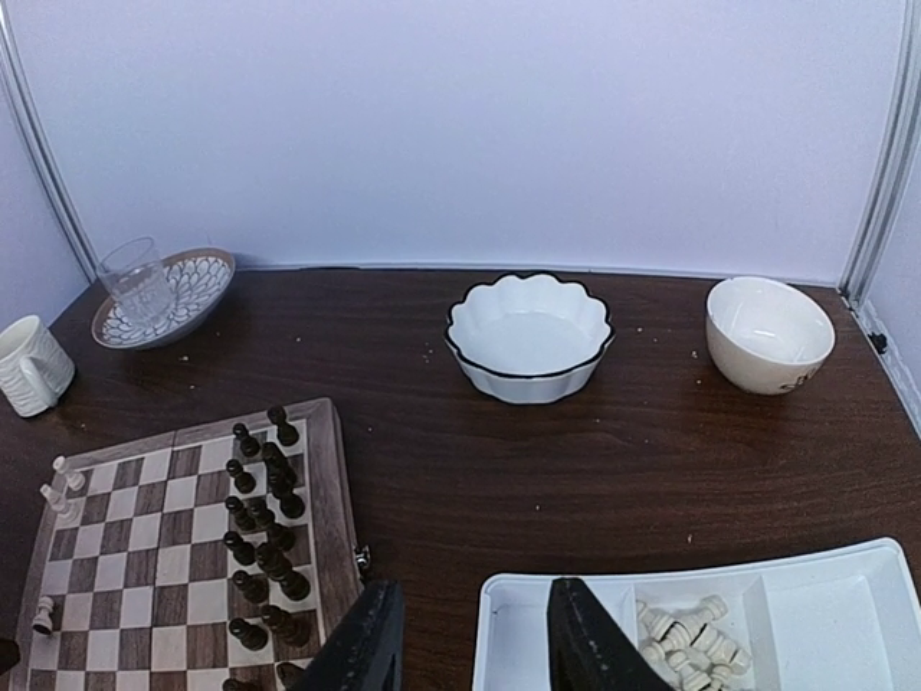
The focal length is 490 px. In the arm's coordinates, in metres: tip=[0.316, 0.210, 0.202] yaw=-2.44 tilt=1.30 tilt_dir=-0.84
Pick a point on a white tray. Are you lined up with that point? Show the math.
White tray: pixel (826, 619)
Where the gripper would land, going straight down: below the picture
Gap right in the picture ≈ 0.204 m
Gap up in the picture ≈ 0.020 m
Picture right, in the arm's axes = (cos(yaw), sin(yaw)) = (cos(-2.44), sin(-2.44)) = (-0.764, -0.645)
Picture up, in the arm's axes = (-sin(yaw), cos(yaw)) = (0.645, -0.764)
Move = gap right * picture right + gap up * picture up = 0.204 * (-0.764, -0.645) + 0.020 * (0.645, -0.764) = (-0.143, -0.147) m
Goal = tip + move = (0.316, 0.210) + (-0.143, -0.147) = (0.173, 0.063) m
Length of the move = sqrt((-0.143)^2 + (-0.147)^2) = 0.205 m
Lined up (within 0.02 m)? 0.205 >= 0.02, so no
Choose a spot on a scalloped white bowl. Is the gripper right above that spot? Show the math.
Scalloped white bowl: pixel (528, 339)
Where the gripper would land, going straight down: below the picture
Gap right in the picture ≈ 0.032 m
Gap up in the picture ≈ 0.307 m
Picture right, in the arm's axes = (cos(yaw), sin(yaw)) = (cos(-2.44), sin(-2.44)) = (-0.764, -0.645)
Picture up, in the arm's axes = (-sin(yaw), cos(yaw)) = (0.645, -0.764)
Move = gap right * picture right + gap up * picture up = 0.032 * (-0.764, -0.645) + 0.307 * (0.645, -0.764) = (0.174, -0.255) m
Goal = tip + move = (0.316, 0.210) + (0.174, -0.255) = (0.490, -0.045) m
Length of the move = sqrt(0.174^2 + (-0.255)^2) = 0.309 m
Lined up (within 0.02 m)? 0.309 >= 0.02, so no
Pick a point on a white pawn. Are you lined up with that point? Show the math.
White pawn: pixel (75, 478)
Where the gripper would land, going straight down: below the picture
Gap right in the picture ≈ -0.356 m
Gap up in the picture ≈ 0.130 m
Picture right, in the arm's axes = (cos(yaw), sin(yaw)) = (cos(-2.44), sin(-2.44)) = (-0.764, -0.645)
Picture up, in the arm's axes = (-sin(yaw), cos(yaw)) = (0.645, -0.764)
Move = gap right * picture right + gap up * picture up = -0.356 * (-0.764, -0.645) + 0.130 * (0.645, -0.764) = (0.356, 0.130) m
Goal = tip + move = (0.316, 0.210) + (0.356, 0.130) = (0.672, 0.340) m
Length of the move = sqrt(0.356^2 + 0.130^2) = 0.379 m
Lined up (within 0.02 m)? 0.379 >= 0.02, so no
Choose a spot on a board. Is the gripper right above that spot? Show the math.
Board: pixel (135, 572)
Where the gripper would land, going straight down: below the picture
Gap right in the picture ≈ -0.254 m
Gap up in the picture ≈ 0.063 m
Picture right, in the arm's axes = (cos(yaw), sin(yaw)) = (cos(-2.44), sin(-2.44)) = (-0.764, -0.645)
Picture up, in the arm's axes = (-sin(yaw), cos(yaw)) = (0.645, -0.764)
Move = gap right * picture right + gap up * picture up = -0.254 * (-0.764, -0.645) + 0.063 * (0.645, -0.764) = (0.235, 0.116) m
Goal = tip + move = (0.316, 0.210) + (0.235, 0.116) = (0.551, 0.326) m
Length of the move = sqrt(0.235^2 + 0.116^2) = 0.262 m
Lined up (within 0.02 m)? 0.262 >= 0.02, so no
